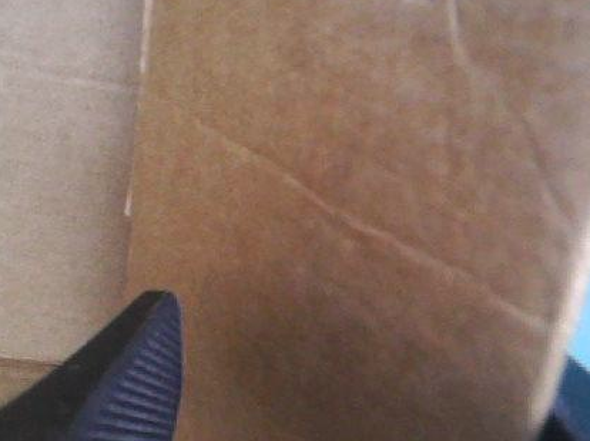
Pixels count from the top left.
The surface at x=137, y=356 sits 9.8 cm from the camera.
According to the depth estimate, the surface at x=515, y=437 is 8.9 cm from the camera.
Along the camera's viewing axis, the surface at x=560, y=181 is 8.0 cm out.
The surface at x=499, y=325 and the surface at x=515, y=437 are 1.4 cm apart.
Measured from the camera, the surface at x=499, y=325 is 8.8 cm away.
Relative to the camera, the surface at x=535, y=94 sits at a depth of 8.1 cm.
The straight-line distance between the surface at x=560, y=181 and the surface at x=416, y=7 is 3.1 cm.
